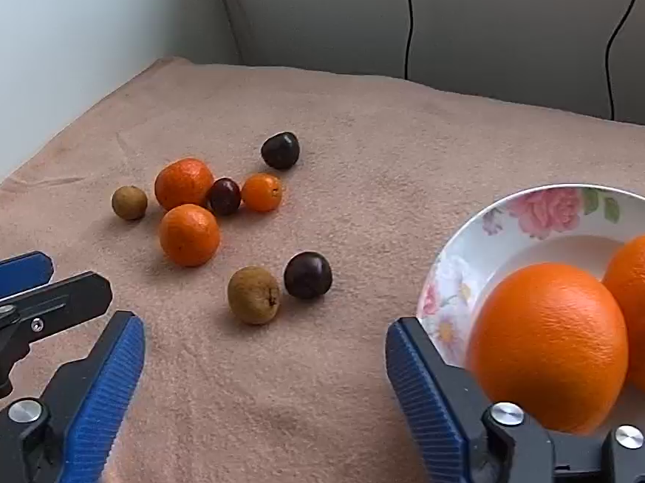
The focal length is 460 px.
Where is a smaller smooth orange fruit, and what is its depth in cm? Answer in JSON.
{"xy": [190, 234], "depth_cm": 26.6}
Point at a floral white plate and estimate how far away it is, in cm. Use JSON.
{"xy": [575, 230], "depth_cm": 19.9}
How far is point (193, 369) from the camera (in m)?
0.22
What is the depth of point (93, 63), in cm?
46.1
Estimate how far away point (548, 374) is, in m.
0.11
